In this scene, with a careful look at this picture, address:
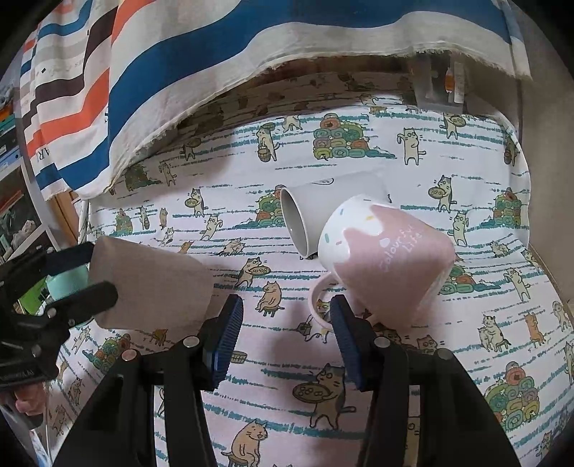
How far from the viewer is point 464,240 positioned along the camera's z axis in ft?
0.81

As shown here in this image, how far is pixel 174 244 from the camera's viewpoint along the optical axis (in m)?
0.35

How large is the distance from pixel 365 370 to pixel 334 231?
0.12 meters

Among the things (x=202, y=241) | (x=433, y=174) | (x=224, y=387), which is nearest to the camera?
(x=224, y=387)

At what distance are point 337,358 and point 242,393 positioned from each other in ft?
0.26

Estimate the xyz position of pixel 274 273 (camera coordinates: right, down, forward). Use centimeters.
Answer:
(-1.4, 3.5, 24.7)

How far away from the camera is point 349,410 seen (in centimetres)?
11.3

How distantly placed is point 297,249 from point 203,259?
13.5cm

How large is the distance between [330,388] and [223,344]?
99mm

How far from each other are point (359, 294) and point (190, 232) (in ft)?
1.04

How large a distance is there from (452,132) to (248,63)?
277mm

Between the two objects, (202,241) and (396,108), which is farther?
(202,241)

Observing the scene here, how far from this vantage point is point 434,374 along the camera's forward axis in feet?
0.17

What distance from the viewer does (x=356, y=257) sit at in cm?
14.9

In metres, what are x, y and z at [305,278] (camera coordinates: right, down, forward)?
(0.020, 0.038, 0.232)

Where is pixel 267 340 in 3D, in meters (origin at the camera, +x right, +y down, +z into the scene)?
(-0.017, 0.085, 0.177)

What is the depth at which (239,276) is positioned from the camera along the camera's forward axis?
0.831 feet

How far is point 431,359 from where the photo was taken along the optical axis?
0.06m

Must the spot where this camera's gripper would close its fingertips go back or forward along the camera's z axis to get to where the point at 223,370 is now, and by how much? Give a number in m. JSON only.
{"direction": "back", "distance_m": 0.053}

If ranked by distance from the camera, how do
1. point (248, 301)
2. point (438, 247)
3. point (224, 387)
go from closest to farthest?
point (438, 247)
point (224, 387)
point (248, 301)

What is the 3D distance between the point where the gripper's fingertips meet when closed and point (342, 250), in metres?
0.06

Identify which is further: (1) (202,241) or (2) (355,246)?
(1) (202,241)

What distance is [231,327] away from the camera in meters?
0.10

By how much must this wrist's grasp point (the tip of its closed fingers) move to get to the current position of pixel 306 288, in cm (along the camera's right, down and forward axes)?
(1.9, 1.0, 9.0)

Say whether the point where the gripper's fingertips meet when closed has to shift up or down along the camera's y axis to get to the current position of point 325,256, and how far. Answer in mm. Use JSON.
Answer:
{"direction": "up", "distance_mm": 25}

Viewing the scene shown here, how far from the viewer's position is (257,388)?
0.460ft

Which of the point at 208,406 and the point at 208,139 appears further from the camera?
the point at 208,139
